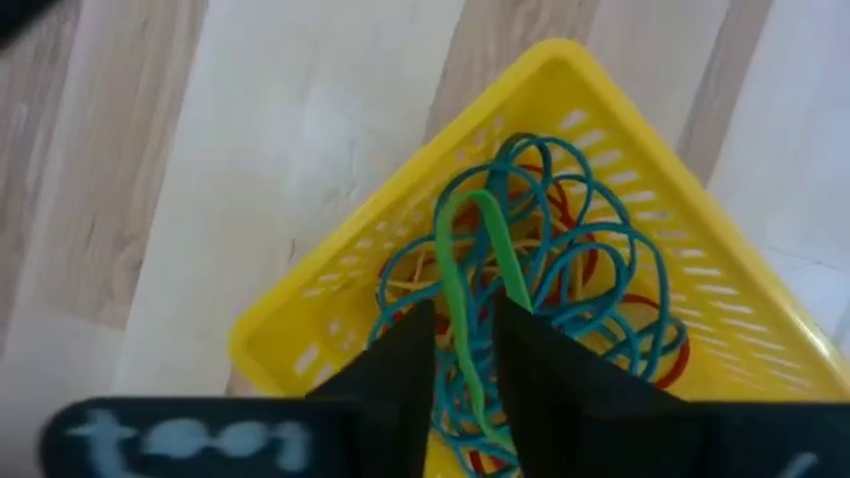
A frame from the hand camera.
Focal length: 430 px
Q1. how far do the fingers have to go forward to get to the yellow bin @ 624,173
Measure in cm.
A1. 1.7 cm.

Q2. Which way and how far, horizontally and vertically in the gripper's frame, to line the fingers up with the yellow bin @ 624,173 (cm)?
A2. You'd move 4.2 cm to the right and 3.4 cm up.

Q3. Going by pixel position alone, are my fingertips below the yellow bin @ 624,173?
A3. Yes.

